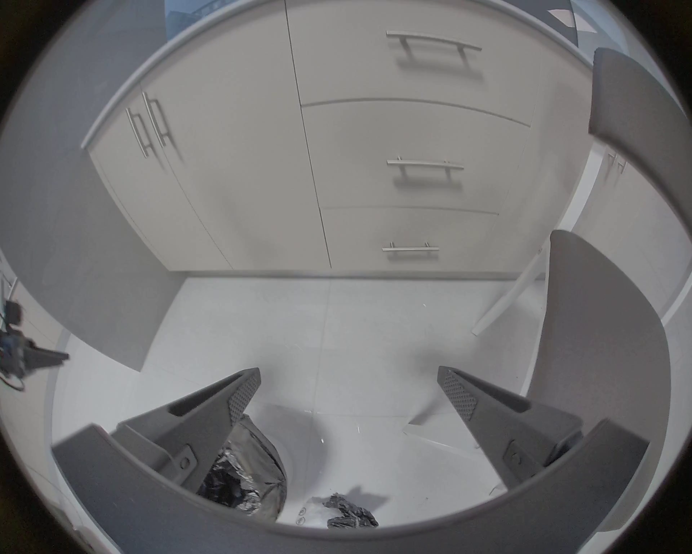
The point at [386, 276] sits 0.69m from the camera.
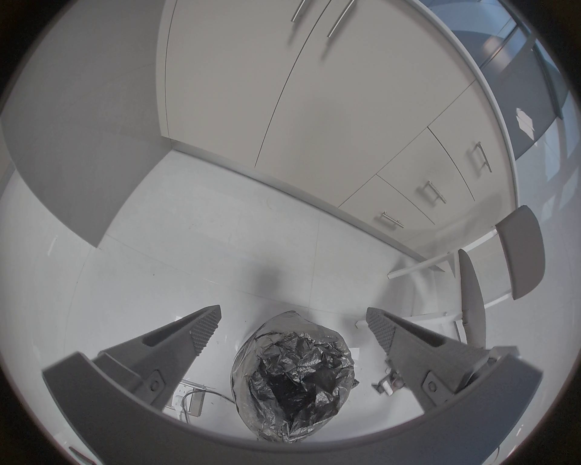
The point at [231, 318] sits 0.42m from the camera.
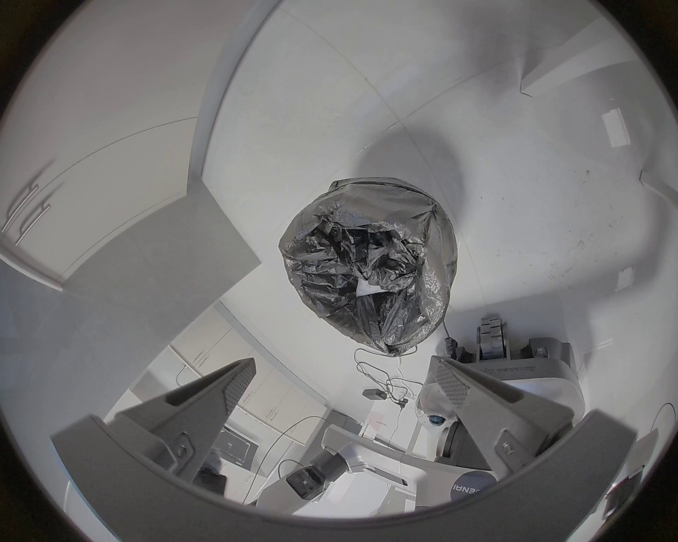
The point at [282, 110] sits 0.35m from the camera.
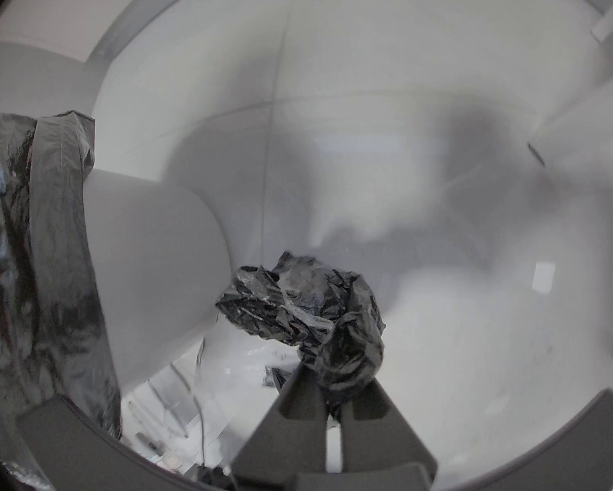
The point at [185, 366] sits 0.26m from the camera.
